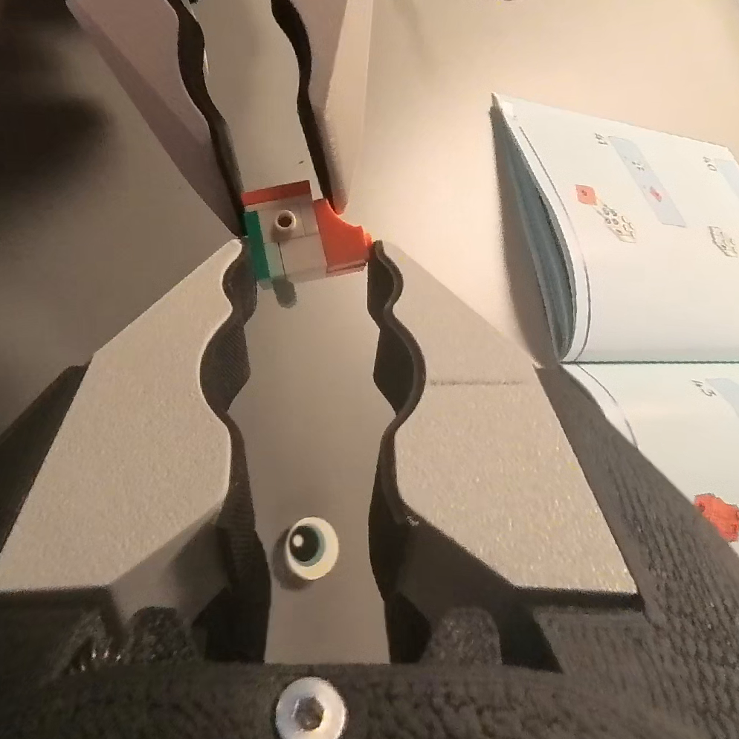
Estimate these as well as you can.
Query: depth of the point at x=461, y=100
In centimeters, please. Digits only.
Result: 25.6
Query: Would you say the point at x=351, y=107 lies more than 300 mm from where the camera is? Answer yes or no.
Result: no
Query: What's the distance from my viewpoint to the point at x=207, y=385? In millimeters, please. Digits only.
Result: 93
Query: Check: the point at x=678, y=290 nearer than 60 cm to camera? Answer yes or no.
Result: yes
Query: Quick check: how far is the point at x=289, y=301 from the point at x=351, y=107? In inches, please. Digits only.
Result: 2.5
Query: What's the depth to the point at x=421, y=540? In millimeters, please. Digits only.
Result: 73
